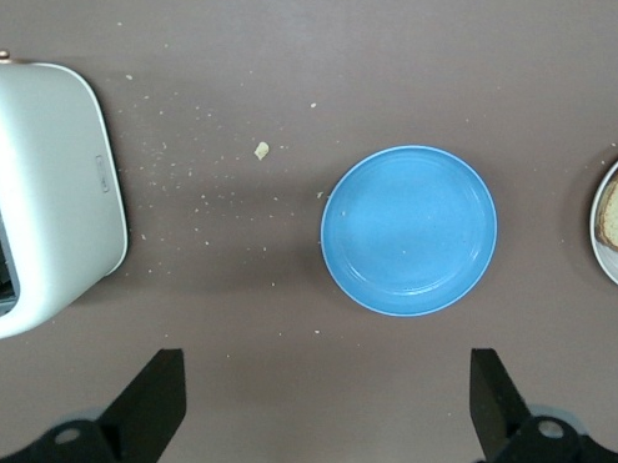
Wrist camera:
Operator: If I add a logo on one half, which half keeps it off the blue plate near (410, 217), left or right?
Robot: left
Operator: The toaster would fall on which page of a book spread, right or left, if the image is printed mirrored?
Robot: right
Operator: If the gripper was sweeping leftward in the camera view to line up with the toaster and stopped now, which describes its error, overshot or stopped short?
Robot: stopped short
